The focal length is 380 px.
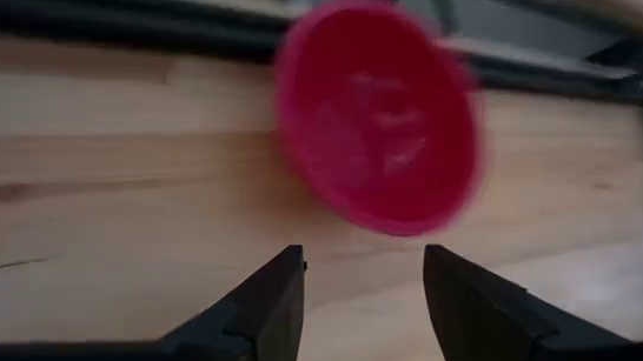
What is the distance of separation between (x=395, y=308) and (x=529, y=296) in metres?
0.150

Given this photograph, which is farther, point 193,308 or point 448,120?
point 448,120

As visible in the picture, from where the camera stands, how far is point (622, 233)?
33.6 cm

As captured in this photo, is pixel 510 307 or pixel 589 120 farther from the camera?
pixel 589 120

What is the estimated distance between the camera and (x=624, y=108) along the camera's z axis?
0.390 metres

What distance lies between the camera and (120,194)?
6.52 inches

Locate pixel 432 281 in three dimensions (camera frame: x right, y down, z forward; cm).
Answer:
(2.8, 2.5, 9.4)

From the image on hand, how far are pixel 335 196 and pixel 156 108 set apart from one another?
9.6 cm

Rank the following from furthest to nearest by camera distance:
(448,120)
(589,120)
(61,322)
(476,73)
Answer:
1. (589,120)
2. (476,73)
3. (448,120)
4. (61,322)

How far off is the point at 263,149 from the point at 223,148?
0.80 inches

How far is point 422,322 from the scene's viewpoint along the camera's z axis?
218mm

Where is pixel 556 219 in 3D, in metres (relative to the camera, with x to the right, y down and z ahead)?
(0.188, 0.031, 0.296)

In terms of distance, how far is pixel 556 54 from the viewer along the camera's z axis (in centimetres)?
32.9

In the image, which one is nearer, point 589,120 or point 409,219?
point 409,219

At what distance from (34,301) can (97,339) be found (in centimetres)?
2.6

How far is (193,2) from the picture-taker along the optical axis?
187mm

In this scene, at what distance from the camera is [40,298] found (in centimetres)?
14.5

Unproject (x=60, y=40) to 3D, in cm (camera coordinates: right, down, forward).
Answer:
(-11.3, -6.1, 17.0)

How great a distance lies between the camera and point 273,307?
0.068 metres

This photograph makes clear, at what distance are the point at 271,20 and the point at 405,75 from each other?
0.076m

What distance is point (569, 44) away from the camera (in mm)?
347

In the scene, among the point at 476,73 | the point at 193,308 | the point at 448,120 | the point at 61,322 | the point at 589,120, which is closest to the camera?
the point at 61,322

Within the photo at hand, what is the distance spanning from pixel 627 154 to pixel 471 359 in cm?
41.0
